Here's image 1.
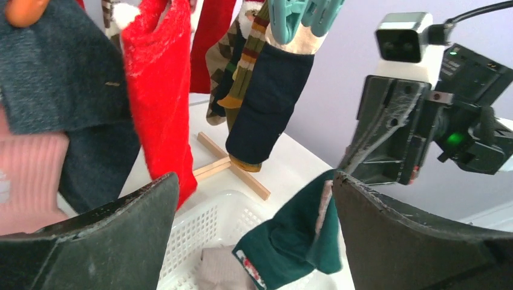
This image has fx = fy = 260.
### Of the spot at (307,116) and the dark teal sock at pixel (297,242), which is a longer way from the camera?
The spot at (307,116).

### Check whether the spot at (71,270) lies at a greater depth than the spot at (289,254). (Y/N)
N.

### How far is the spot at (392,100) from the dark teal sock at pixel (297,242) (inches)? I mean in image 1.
6.3 inches.

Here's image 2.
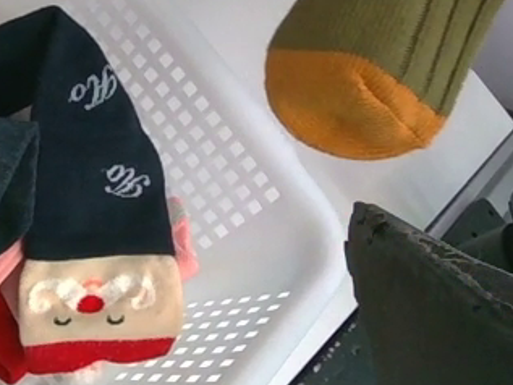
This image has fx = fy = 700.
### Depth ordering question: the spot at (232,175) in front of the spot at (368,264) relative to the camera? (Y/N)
N.

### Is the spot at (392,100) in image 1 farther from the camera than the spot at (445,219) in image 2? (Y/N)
N.

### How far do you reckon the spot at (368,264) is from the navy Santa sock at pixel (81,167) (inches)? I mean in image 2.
8.1 inches.

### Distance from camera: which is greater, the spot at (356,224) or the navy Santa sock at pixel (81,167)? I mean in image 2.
The navy Santa sock at pixel (81,167).

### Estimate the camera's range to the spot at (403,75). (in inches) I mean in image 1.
10.2 inches.

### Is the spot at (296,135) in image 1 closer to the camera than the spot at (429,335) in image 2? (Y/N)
N.

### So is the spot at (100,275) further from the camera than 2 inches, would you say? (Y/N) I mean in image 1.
Y.

